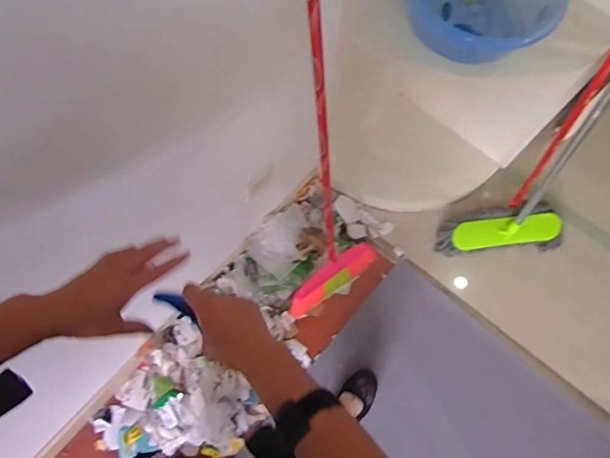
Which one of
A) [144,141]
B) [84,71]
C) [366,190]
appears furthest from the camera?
[366,190]

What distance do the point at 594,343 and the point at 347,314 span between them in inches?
32.54

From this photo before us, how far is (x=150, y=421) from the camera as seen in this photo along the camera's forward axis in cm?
130.4

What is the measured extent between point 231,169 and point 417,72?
0.86 metres

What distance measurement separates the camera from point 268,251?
59.40 inches

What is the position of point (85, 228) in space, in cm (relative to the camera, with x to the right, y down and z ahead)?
(-30.9, 0.0, 63.9)

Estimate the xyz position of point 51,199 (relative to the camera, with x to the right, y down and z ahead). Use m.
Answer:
(-0.326, -0.038, 0.584)

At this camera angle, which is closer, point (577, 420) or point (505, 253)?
point (577, 420)

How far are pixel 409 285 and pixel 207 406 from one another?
0.76 metres

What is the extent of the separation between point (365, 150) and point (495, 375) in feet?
3.04

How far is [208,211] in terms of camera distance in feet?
3.85

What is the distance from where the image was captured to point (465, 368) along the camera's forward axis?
1.49 metres

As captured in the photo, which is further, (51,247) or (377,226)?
(377,226)

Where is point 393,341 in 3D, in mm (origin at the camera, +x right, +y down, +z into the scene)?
(308, 389, 1579)

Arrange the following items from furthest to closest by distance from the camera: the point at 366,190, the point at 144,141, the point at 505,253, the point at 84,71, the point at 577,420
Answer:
the point at 366,190
the point at 505,253
the point at 577,420
the point at 144,141
the point at 84,71

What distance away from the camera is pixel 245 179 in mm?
1170

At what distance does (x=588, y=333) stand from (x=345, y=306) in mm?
817

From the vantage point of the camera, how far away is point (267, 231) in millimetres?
1512

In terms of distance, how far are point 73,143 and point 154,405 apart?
97.9 centimetres

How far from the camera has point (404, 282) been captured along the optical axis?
155.6 centimetres

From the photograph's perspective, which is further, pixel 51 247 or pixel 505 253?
pixel 505 253

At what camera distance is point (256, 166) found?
1147 mm

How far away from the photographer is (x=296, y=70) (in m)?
0.93
